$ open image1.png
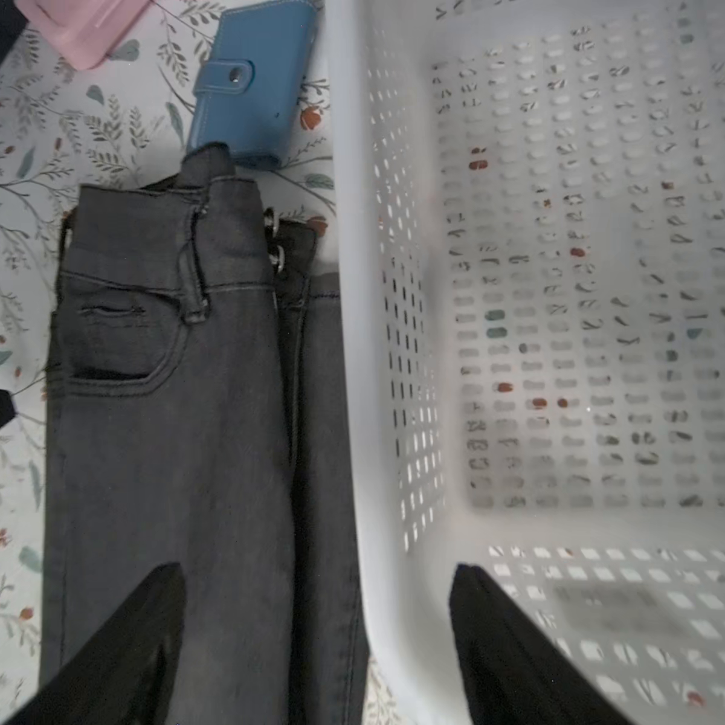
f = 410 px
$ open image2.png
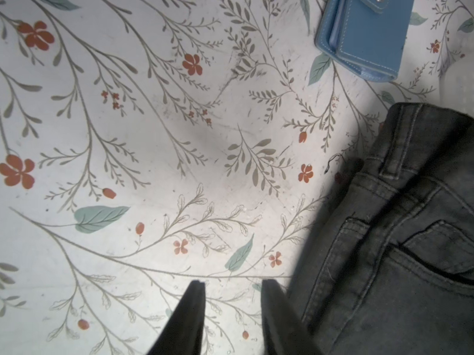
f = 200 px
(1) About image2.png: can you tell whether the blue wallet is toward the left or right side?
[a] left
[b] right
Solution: [b]
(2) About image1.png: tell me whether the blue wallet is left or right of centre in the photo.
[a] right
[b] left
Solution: [b]
